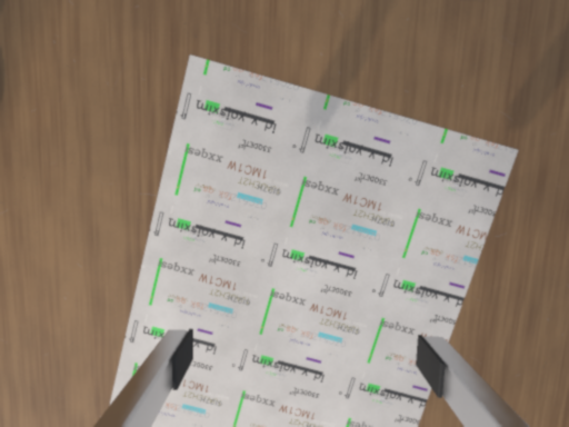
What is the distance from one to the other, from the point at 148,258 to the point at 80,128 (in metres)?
0.091

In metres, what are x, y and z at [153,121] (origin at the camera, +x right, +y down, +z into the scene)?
(-0.081, -0.057, 0.198)

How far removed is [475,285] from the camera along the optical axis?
0.211 metres

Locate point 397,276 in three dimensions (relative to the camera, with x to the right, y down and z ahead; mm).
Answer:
(74, 41, 210)

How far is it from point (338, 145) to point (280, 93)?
4.7 centimetres

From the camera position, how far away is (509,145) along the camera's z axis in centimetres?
19.9

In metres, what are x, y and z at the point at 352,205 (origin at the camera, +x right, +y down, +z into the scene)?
(0.043, -0.005, 0.204)

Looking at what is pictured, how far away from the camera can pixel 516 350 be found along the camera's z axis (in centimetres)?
21.6

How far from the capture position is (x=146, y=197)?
0.204 m

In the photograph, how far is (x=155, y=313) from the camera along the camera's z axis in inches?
8.40

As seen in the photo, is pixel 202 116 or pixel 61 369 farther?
pixel 61 369

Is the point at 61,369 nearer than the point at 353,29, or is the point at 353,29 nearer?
the point at 353,29

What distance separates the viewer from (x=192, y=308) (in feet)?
0.698

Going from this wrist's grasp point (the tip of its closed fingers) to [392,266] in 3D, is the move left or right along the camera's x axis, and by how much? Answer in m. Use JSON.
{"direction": "right", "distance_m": 0.061}

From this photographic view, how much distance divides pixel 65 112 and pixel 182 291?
133 millimetres

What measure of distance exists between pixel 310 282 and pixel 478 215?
0.116 metres

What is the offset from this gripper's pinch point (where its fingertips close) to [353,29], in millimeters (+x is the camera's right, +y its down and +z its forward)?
(32, -172, 41)

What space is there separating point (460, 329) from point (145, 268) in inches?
8.39

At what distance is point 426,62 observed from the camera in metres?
0.193

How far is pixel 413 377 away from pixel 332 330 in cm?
6.5

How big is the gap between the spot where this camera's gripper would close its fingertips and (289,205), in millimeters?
87

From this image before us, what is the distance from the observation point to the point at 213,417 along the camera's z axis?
223mm

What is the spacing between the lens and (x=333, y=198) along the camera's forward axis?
0.667 feet

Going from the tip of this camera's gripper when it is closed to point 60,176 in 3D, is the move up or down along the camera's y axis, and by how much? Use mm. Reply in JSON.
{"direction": "up", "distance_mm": 86}
